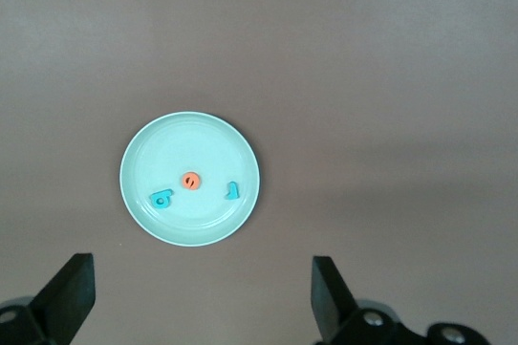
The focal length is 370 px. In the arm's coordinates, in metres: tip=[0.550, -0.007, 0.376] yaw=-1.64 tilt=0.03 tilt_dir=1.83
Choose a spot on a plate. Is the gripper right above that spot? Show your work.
Plate: pixel (188, 168)
Spot straight below the gripper: (228, 139)
Error right in the picture ~ -0.058 m
Error up in the picture ~ -0.044 m
Picture right, in the arm's axes = (cos(yaw), sin(yaw)) = (cos(-1.64), sin(-1.64)) = (-0.069, -0.998)
Picture up, in the arm's axes = (-sin(yaw), cos(yaw)) = (0.998, -0.069)
Move = error right * picture right + error up * picture up = -0.058 * (-0.069, -0.998) + (-0.044) * (0.998, -0.069) = (-0.040, 0.061) m
Target = tip + move = (0.550, -0.007) + (-0.040, 0.061) = (0.510, 0.054) m
Length of the move = sqrt((-0.040)**2 + 0.061**2) = 0.073 m
Lined up (within 0.02 m)? 0.073 >= 0.02, so no
